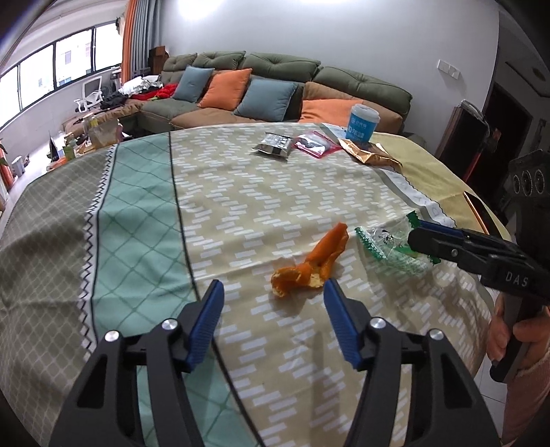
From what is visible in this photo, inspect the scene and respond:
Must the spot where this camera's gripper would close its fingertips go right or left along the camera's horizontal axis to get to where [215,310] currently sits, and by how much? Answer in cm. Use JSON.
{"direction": "left", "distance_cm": 3.0}

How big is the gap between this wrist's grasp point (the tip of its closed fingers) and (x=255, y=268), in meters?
0.022

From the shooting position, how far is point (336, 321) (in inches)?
3.62

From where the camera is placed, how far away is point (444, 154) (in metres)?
0.939

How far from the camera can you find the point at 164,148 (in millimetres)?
236

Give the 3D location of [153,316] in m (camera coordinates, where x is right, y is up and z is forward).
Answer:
(-0.076, -0.054, 0.106)

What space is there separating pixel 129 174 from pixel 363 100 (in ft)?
4.294

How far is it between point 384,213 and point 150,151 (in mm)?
299

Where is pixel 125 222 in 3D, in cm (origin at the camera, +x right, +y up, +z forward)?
(-13.0, 0.5, 15.0)

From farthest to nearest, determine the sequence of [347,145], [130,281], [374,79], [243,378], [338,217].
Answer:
[374,79] → [347,145] → [338,217] → [130,281] → [243,378]

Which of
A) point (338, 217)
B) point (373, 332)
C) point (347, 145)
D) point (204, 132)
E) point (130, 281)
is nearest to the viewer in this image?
point (373, 332)

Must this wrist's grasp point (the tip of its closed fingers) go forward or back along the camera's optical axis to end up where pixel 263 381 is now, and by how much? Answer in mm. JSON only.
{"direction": "back", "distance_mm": 36}

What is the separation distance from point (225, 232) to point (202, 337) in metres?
0.098

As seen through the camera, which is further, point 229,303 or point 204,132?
point 204,132

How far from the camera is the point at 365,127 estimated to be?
32.3 cm

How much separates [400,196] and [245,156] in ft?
0.698

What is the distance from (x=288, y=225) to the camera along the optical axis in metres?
0.180

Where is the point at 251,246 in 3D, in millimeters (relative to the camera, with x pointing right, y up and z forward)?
(-19, -13, 158)

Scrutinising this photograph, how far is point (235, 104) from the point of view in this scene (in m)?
1.372

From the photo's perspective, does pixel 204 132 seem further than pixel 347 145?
No

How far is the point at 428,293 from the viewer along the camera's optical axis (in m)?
0.146

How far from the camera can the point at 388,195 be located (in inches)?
9.79

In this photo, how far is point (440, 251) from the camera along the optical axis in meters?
0.111

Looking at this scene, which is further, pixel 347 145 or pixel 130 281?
pixel 347 145

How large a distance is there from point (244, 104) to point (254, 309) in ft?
4.951

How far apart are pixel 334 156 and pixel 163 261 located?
266 mm

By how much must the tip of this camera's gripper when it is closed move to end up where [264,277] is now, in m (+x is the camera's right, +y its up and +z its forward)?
(-0.008, 0.002, 0.011)
